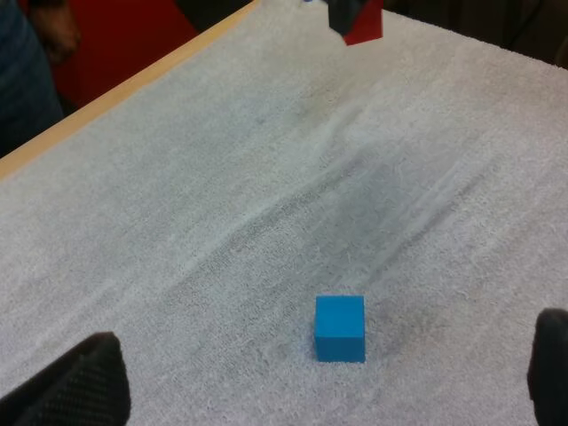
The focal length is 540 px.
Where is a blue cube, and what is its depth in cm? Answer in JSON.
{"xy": [339, 327], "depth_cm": 42.5}
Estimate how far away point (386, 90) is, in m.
0.68
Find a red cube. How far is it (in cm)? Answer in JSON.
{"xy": [364, 21], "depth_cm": 52.0}
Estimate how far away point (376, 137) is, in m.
0.62
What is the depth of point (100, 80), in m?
1.08
